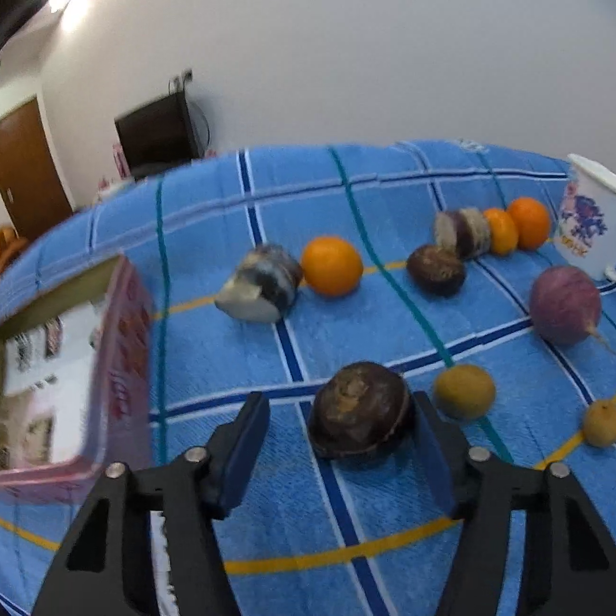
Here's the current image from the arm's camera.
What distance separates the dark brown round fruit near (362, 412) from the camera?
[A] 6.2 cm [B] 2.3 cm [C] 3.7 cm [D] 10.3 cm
D
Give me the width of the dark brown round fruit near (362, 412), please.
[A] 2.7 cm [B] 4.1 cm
B
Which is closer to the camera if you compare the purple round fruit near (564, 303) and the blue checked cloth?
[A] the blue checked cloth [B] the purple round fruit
A
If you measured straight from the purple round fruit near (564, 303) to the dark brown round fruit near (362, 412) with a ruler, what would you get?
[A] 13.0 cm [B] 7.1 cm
A
